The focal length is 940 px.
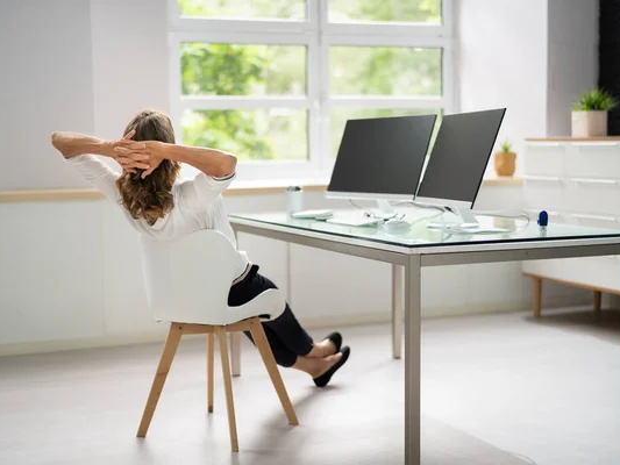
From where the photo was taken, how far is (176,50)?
563cm

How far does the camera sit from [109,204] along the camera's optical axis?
4.80 meters

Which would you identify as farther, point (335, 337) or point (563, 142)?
point (563, 142)

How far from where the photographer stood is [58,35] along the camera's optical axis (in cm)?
490

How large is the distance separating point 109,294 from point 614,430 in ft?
8.67

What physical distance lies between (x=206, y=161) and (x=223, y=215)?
36 cm

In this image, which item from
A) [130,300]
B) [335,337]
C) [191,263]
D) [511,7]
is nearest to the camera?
[191,263]

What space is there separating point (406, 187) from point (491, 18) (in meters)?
2.70

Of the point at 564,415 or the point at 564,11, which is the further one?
the point at 564,11

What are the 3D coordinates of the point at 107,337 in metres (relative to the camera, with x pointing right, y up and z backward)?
(-1.05, -0.54, -4.86)

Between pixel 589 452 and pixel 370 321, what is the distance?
8.12 feet

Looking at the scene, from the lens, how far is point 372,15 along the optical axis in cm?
609

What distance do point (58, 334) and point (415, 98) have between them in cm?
282

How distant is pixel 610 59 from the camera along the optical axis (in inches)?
224

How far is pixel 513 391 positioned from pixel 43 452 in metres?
1.85

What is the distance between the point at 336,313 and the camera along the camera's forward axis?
5.37 metres

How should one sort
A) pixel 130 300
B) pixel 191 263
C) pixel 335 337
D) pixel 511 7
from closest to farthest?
pixel 191 263, pixel 335 337, pixel 130 300, pixel 511 7

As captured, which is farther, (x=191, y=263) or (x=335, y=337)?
(x=335, y=337)

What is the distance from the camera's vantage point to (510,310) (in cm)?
572

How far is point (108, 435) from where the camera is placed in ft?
10.9

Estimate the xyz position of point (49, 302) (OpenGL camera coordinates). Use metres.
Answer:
(-1.31, -0.35, -4.73)

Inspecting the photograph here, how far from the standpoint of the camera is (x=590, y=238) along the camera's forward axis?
297 centimetres

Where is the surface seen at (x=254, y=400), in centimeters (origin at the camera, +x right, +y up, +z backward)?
(-22, -67, -373)
